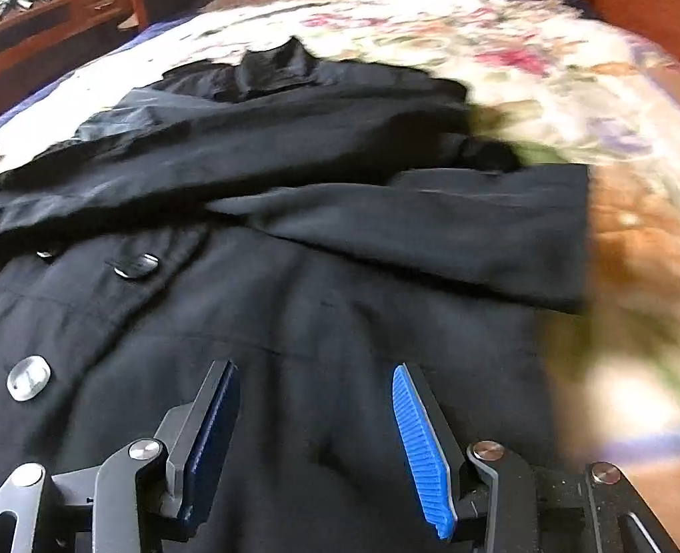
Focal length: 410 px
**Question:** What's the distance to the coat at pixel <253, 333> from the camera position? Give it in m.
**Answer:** 0.167 m.

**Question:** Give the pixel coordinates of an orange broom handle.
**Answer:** Not in frame.

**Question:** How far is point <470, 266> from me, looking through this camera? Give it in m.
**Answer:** 0.170 m.

